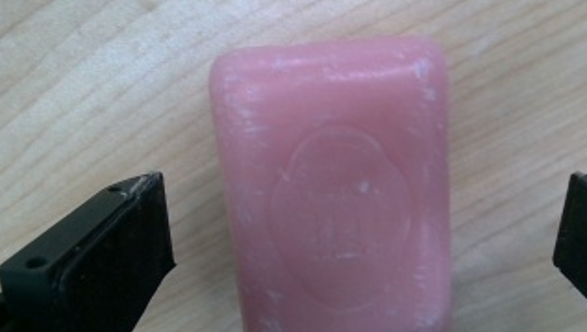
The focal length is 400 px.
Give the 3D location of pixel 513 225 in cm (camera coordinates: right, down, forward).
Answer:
(6.8, 1.8, 11.8)

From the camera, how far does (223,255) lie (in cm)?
12.3

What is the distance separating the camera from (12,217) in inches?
4.84

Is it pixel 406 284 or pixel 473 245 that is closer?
pixel 406 284

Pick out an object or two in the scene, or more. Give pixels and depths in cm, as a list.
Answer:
- pink soap (332, 203): 8.8 cm
- tabletop (67, 71): 11.4 cm

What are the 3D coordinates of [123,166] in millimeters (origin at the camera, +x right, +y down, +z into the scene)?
(-49, 0, 119)

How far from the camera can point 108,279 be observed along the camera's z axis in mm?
71

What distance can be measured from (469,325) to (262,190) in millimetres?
87

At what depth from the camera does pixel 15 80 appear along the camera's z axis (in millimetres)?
116

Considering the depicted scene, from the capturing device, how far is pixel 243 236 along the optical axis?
91mm

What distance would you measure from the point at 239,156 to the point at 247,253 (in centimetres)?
2.2

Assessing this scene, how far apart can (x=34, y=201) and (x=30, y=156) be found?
0.043 feet

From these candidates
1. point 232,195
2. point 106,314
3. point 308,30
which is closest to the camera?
point 106,314

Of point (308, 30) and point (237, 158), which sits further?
point (308, 30)

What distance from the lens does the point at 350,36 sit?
11.1 cm

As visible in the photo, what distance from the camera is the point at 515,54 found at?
4.32 inches

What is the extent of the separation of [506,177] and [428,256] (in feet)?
0.149

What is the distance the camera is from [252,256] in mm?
91
